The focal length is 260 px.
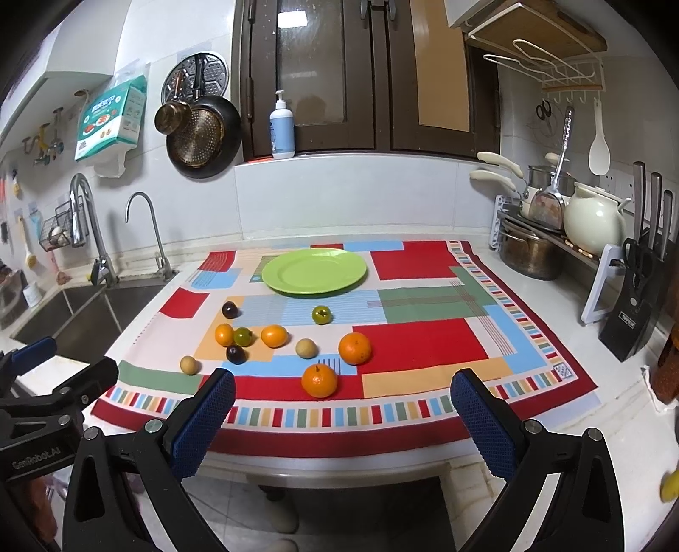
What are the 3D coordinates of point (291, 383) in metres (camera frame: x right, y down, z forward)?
(-0.063, 0.110, 0.299)

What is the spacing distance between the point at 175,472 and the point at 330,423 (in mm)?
217

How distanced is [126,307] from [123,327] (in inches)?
3.94

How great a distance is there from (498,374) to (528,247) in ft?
1.264

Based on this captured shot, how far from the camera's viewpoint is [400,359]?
32.9 cm

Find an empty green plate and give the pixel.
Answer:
(313, 270)

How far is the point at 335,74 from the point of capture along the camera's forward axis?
526mm

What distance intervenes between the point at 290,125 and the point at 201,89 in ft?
0.879

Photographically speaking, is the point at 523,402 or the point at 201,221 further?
the point at 201,221

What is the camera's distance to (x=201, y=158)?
512 millimetres

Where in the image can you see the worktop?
[628,407]

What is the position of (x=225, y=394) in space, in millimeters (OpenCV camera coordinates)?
(-49, 42, 94)

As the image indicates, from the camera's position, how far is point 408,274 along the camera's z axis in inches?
21.50

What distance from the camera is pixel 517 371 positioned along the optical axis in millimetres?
287

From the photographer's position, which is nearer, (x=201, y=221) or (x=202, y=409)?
(x=202, y=409)

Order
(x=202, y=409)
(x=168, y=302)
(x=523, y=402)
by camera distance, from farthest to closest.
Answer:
1. (x=168, y=302)
2. (x=523, y=402)
3. (x=202, y=409)

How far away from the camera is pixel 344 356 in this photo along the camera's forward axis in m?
0.315

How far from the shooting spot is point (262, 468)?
199mm

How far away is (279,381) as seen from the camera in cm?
30.1

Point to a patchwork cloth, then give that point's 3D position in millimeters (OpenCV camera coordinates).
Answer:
(420,335), at (114, 64, 371)
